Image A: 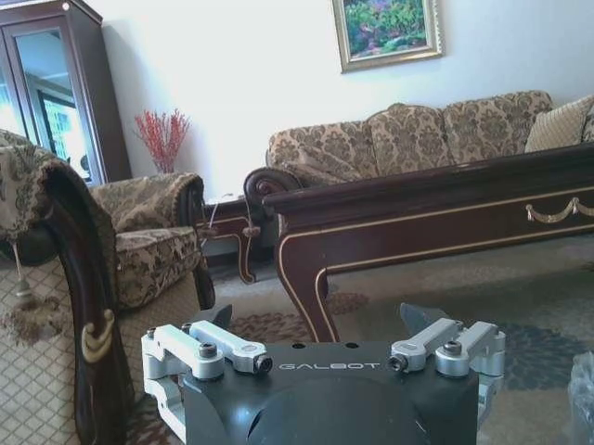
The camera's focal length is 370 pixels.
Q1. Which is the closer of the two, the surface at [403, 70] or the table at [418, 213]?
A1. table at [418, 213]

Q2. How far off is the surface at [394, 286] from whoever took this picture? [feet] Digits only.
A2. 5.5

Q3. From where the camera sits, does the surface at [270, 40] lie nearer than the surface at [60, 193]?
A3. No

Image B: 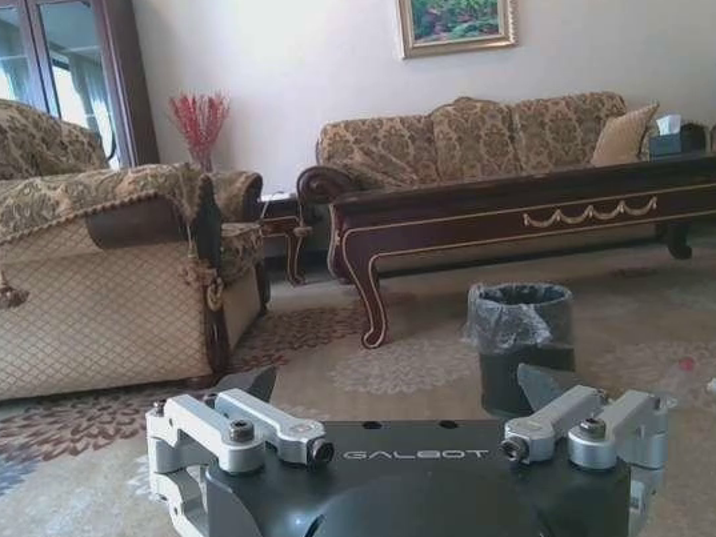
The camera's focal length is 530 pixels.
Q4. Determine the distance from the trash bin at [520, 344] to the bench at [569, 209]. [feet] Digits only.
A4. 2.6

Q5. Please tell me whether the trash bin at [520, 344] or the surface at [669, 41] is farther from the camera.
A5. surface at [669, 41]

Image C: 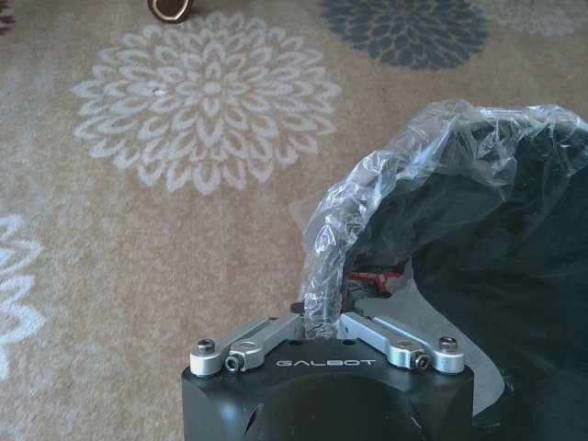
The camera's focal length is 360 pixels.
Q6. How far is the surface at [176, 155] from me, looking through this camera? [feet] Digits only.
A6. 1.8

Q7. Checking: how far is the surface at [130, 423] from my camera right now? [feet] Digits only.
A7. 1.3

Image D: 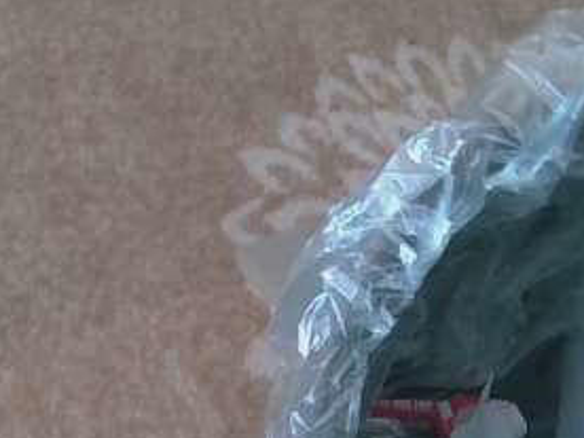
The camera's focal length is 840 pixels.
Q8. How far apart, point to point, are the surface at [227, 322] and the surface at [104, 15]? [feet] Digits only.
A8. 0.9

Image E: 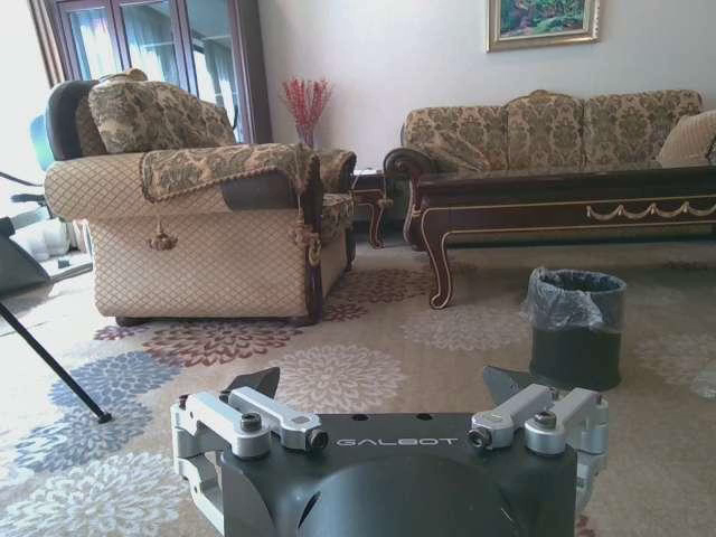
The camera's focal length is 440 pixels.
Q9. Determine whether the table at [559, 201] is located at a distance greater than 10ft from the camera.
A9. No

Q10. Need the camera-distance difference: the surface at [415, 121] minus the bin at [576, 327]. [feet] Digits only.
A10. 7.3

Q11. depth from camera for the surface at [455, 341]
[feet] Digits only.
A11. 4.8

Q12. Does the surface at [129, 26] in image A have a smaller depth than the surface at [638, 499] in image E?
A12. No

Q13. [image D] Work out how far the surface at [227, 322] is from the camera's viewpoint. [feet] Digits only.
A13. 1.7

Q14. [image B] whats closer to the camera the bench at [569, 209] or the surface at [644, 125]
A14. bench at [569, 209]

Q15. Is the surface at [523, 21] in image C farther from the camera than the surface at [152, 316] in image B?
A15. No

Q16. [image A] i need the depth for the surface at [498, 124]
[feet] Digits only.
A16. 8.3

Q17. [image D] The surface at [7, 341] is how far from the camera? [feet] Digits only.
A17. 1.6

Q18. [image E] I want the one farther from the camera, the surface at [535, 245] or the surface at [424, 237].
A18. surface at [535, 245]

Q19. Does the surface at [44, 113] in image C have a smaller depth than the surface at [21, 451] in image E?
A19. Yes

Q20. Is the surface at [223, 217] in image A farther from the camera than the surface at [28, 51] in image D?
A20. Yes

